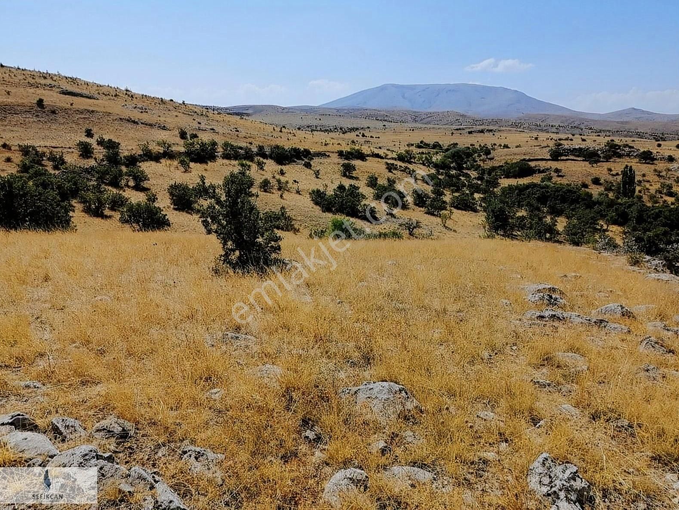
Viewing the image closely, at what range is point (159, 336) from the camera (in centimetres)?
437

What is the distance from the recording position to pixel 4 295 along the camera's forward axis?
5366 mm

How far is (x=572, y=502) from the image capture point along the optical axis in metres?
2.43

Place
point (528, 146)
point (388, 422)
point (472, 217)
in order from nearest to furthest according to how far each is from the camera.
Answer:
point (388, 422), point (472, 217), point (528, 146)

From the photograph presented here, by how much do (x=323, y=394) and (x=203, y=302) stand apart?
9.55ft

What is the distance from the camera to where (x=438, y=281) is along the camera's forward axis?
7.28 m

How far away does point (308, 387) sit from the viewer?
359 centimetres

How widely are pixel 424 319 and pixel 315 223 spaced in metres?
14.7

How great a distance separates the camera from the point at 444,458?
2.84 m

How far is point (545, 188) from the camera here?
30915mm

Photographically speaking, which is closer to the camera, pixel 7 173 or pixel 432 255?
pixel 432 255

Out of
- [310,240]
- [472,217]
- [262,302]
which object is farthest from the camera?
[472,217]

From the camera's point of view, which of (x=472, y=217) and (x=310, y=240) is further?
(x=472, y=217)

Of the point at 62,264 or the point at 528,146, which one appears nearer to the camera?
the point at 62,264

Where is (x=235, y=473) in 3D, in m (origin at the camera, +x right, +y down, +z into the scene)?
(-0.79, 1.64, 2.59)

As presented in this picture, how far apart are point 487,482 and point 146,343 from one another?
152 inches

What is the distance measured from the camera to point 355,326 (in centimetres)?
501

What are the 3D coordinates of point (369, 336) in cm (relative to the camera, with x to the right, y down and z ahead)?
(42, 114, 481)

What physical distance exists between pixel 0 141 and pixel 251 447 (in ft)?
103

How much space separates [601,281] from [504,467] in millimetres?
7412

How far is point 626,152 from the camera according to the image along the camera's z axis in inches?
1792

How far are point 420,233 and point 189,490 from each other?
713 inches

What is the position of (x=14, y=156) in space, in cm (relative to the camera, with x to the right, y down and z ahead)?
(-1978, -598, 2083)
